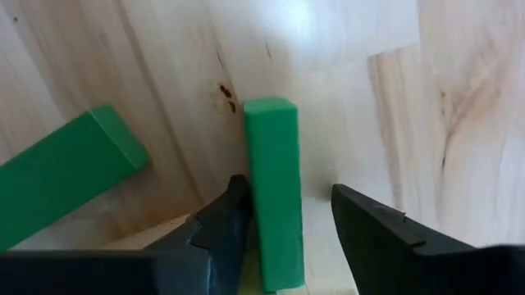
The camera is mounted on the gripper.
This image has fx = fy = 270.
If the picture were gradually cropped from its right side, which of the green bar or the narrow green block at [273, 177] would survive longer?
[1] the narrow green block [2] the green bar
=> [2] the green bar
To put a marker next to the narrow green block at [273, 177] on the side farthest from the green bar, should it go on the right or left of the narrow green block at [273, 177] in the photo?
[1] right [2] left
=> [1] right
